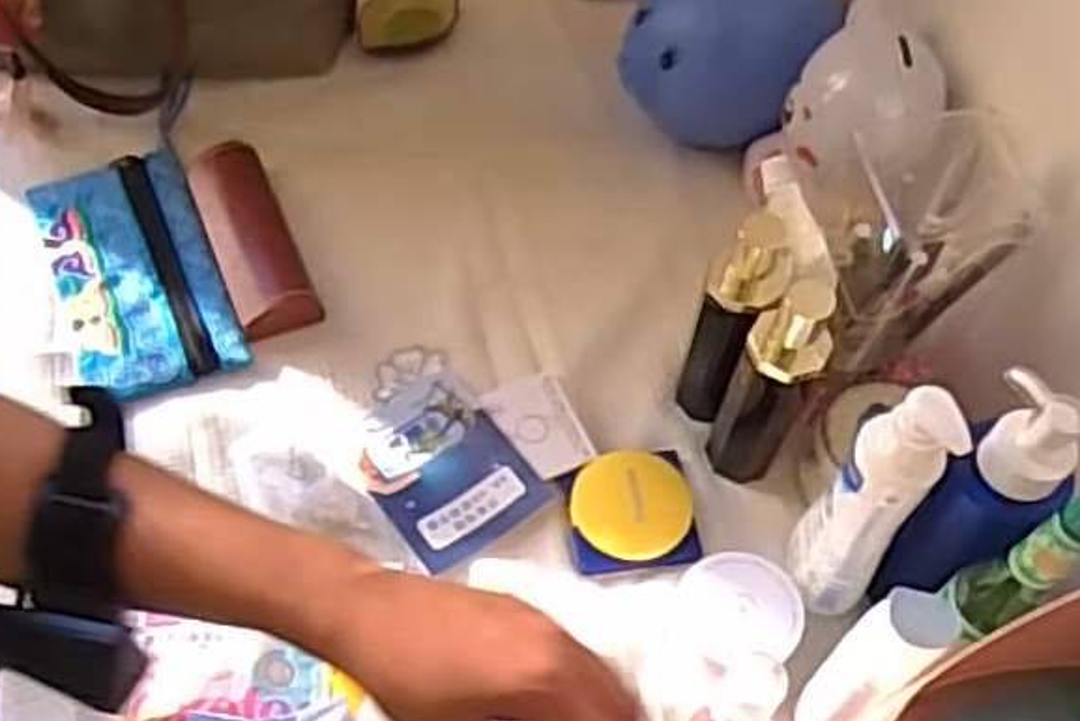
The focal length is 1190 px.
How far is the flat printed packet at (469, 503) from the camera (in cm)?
79.4
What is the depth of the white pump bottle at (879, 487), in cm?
67.1
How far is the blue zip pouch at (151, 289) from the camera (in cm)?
86.1
